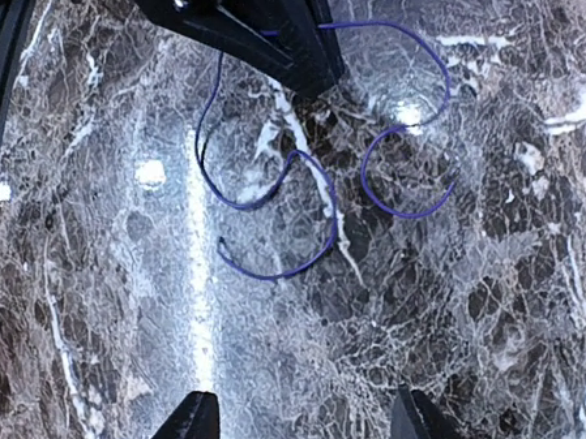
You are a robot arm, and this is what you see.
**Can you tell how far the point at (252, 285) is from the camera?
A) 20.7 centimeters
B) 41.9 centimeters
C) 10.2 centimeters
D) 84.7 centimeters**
A

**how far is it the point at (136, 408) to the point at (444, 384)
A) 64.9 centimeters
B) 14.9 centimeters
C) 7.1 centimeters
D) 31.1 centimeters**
B

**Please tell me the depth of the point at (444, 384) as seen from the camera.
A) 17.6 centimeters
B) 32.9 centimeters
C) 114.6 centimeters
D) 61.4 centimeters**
A

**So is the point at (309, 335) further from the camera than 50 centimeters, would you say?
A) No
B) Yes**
A

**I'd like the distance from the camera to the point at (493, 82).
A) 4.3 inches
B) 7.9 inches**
B

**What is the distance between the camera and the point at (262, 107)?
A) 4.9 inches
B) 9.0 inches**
B

